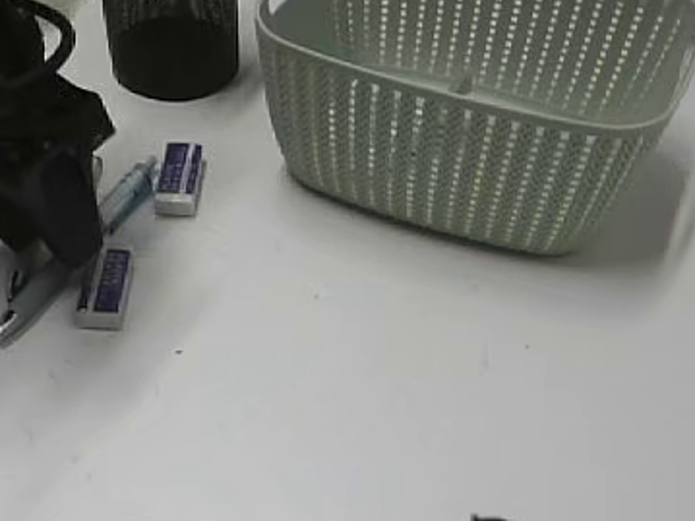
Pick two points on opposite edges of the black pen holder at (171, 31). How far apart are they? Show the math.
Physical span ~ 7.5 cm
Opposite edges: (107, 37), (239, 37)
Apparent span = 239 - 107 = 132 px
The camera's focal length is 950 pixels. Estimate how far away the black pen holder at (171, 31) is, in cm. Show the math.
Distance from the camera = focal length * physical span / apparent span = 950 * 7.5 / 132 = 54.0 cm
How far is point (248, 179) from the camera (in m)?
0.519
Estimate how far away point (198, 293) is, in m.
0.465
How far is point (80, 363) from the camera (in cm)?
43.6
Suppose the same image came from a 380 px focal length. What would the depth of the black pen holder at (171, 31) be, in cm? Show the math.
Distance from the camera = focal length * physical span / apparent span = 380 * 7.5 / 132 = 21.6 cm
